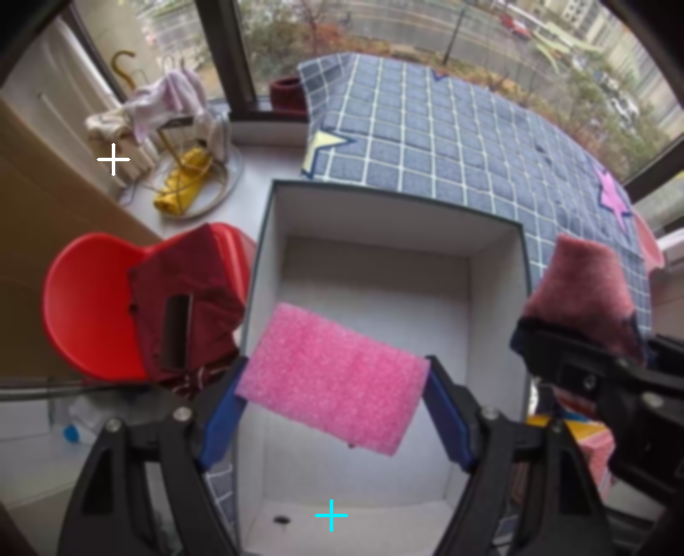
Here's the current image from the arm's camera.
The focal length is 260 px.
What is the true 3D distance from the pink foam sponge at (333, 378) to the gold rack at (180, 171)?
981 mm
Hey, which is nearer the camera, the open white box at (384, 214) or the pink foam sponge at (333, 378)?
the pink foam sponge
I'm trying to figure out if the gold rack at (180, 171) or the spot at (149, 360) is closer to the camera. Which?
the spot at (149, 360)
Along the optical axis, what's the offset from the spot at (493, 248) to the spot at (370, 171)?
67 mm
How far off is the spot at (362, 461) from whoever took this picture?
217 mm
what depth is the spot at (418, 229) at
214 mm
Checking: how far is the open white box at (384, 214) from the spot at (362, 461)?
227 mm
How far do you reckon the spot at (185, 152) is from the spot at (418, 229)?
1008 mm
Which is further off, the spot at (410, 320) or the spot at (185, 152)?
the spot at (185, 152)
